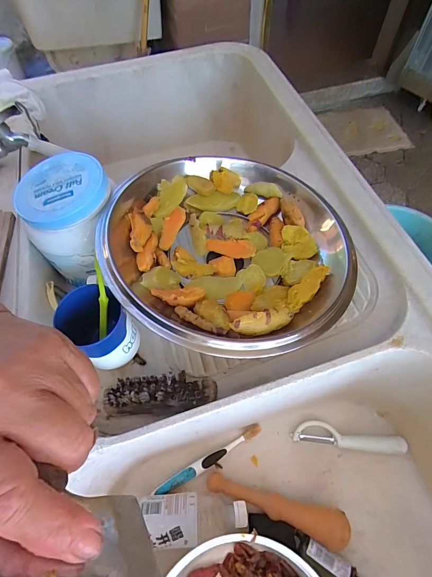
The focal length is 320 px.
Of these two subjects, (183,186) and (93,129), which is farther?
(93,129)

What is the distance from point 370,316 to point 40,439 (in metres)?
0.384

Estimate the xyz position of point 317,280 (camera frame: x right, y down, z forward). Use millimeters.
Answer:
(125, -9, 398)

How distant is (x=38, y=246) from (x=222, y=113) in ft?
1.928

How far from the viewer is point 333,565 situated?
0.405m

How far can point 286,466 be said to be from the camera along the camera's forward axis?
19.04 inches

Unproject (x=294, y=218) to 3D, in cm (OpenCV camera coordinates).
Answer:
(11.3, -10.1, 46.3)

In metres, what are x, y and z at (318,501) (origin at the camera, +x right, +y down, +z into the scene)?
(0.145, 0.302, 0.457)

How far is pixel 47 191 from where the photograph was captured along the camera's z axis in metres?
0.414

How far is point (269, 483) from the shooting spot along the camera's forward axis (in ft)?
1.548

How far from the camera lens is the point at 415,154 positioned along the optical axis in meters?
1.595

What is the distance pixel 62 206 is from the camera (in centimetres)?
40.0

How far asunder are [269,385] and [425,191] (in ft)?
5.115

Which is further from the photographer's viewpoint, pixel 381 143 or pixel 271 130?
pixel 381 143

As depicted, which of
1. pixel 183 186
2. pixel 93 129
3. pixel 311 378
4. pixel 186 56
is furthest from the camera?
pixel 93 129

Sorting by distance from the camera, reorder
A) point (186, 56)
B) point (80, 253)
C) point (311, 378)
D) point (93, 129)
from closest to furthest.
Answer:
point (311, 378) → point (80, 253) → point (186, 56) → point (93, 129)

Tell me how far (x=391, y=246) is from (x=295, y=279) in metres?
0.138

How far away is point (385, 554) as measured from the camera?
42.9cm

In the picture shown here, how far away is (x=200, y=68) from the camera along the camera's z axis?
2.413 ft

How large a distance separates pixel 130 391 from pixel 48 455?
0.931 ft

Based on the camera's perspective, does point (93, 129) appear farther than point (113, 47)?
No

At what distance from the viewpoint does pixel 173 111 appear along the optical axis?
0.784 m

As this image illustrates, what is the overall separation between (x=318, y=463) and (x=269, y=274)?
0.980 feet
